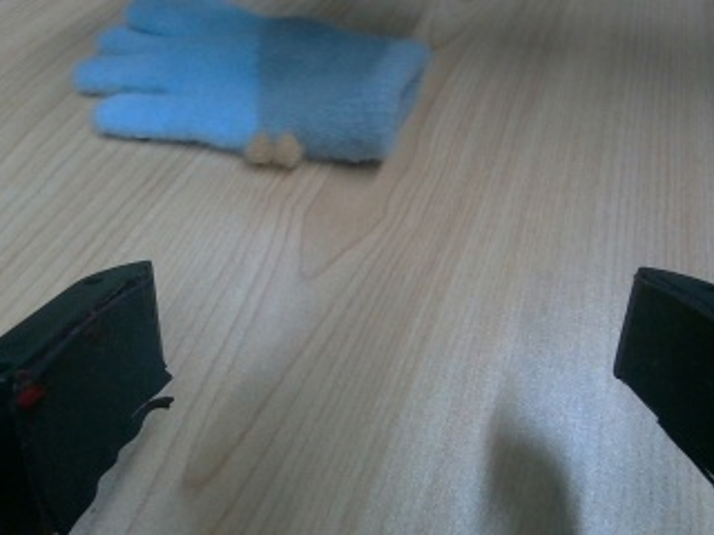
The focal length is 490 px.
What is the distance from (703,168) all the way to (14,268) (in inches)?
8.72

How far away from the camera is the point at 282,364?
0.390ft

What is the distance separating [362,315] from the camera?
0.128 m

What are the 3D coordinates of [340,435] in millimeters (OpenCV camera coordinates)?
(-4, 38, 109)

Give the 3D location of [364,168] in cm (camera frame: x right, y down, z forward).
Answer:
(0.2, -3.3, 16.1)

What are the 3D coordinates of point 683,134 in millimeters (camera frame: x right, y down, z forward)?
(120, -49, 180)

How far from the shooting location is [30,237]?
138mm

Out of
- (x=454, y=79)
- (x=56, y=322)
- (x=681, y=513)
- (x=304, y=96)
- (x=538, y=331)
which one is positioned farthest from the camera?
(x=454, y=79)

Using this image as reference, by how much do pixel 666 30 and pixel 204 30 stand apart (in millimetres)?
207

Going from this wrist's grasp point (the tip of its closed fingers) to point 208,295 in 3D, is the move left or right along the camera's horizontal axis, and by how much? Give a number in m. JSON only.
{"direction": "left", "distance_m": 0.046}

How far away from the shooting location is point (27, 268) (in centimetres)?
13.2

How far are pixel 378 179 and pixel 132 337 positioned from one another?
0.104 meters

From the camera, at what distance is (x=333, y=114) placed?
0.497ft

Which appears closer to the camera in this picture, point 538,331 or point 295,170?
point 538,331

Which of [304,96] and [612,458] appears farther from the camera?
[304,96]

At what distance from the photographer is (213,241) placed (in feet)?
0.460

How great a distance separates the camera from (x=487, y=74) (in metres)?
0.198

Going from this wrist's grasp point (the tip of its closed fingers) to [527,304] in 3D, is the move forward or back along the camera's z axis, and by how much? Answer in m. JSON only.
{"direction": "forward", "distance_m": 0.019}

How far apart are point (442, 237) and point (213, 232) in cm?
6.8

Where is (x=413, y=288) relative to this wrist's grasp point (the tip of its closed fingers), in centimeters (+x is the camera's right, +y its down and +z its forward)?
(0.9, -0.2, 2.0)

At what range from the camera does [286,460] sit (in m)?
0.105

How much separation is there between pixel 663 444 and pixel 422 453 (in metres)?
0.055

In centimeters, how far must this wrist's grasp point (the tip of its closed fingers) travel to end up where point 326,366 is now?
2.2

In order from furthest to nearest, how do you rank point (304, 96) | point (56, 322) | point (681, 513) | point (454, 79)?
1. point (454, 79)
2. point (304, 96)
3. point (681, 513)
4. point (56, 322)

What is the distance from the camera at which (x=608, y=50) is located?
0.699 feet

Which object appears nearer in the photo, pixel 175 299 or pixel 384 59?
pixel 175 299
